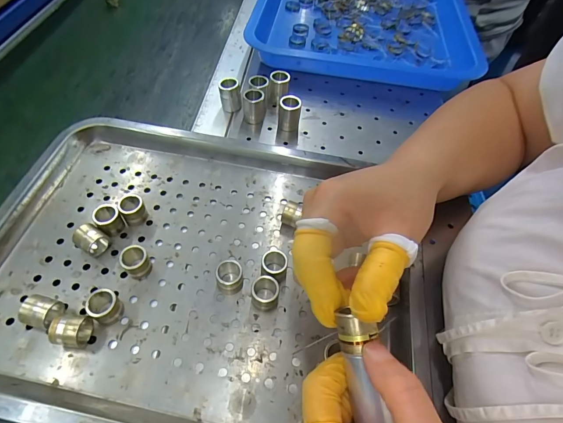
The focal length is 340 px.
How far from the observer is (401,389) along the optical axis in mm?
144

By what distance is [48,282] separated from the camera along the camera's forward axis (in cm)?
26.0

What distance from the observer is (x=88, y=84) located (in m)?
0.430

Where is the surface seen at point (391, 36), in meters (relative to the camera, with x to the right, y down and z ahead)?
(0.162, -0.259, 0.511)

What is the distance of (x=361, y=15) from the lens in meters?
0.534

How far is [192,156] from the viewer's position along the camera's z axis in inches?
13.37

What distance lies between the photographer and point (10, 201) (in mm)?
279

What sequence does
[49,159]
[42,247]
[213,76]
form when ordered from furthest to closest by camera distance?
[213,76] > [49,159] > [42,247]

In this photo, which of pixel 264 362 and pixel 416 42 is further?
pixel 416 42

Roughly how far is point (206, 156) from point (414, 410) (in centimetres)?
27.1

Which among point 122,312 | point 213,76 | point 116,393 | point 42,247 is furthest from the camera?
point 213,76

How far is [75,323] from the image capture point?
0.229 m

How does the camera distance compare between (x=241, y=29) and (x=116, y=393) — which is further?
(x=241, y=29)

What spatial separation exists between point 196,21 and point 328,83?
25.9 centimetres

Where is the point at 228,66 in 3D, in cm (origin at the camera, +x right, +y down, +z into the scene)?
(-7.1, -19.4, 45.3)

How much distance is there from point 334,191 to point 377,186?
0.081 ft

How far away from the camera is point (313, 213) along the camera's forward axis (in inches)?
7.46

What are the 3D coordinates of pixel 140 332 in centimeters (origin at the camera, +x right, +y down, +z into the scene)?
(-10.1, 8.6, 24.5)

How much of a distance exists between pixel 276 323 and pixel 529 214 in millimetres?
176

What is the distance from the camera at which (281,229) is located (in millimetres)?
302

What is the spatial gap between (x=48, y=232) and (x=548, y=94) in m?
0.401

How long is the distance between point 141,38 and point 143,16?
0.071m

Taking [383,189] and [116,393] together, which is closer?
[383,189]
